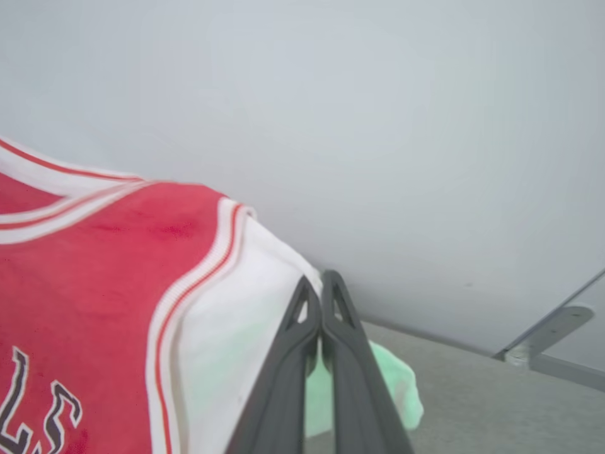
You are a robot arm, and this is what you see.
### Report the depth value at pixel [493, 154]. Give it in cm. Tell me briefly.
Close to 24.4 cm.

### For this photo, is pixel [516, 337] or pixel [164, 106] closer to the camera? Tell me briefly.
pixel [164, 106]

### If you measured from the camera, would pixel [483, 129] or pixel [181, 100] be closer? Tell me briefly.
Pixel [483, 129] is nearer.

